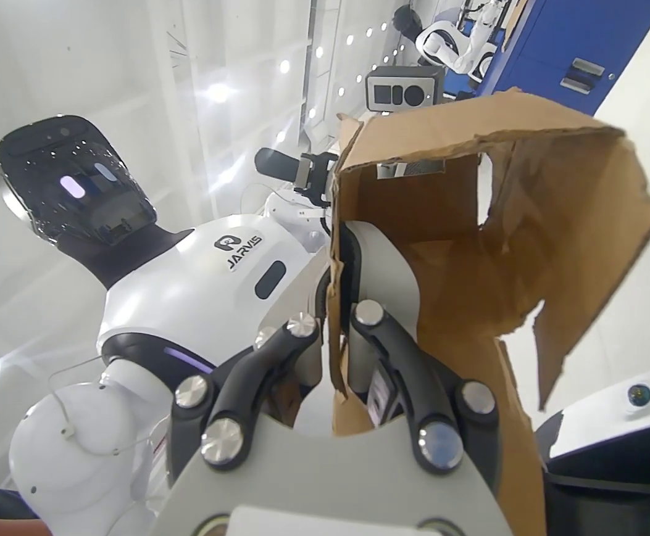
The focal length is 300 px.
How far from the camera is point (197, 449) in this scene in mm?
60

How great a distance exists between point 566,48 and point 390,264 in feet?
4.586

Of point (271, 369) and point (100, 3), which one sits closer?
point (271, 369)

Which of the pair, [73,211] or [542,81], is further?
[542,81]

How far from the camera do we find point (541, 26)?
91.5 centimetres

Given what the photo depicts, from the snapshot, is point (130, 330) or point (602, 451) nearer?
point (130, 330)

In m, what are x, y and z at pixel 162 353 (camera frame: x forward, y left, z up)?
(0.339, 0.180, -0.097)

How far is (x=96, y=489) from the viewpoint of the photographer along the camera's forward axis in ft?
0.928

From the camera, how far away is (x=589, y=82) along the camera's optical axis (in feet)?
3.117

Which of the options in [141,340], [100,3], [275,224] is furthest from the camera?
[100,3]

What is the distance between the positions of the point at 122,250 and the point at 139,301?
105mm

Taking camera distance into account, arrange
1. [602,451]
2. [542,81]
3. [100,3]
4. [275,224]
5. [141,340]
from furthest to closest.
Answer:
[100,3] → [542,81] → [602,451] → [275,224] → [141,340]

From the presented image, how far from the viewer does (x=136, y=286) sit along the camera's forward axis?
0.387 m

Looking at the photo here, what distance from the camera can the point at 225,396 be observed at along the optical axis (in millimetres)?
70

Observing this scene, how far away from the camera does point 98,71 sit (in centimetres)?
273.4

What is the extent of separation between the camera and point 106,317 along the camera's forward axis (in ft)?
1.277

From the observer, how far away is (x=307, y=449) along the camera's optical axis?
6.0cm

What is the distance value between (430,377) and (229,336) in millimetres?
318

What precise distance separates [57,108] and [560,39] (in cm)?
389.6

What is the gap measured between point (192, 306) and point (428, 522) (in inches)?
13.59

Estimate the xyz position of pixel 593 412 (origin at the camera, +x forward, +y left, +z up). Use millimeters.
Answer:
(661, -621, -336)

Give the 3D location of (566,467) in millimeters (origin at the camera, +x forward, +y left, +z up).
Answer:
(649, -543, -449)

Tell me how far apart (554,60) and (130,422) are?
5.002 ft
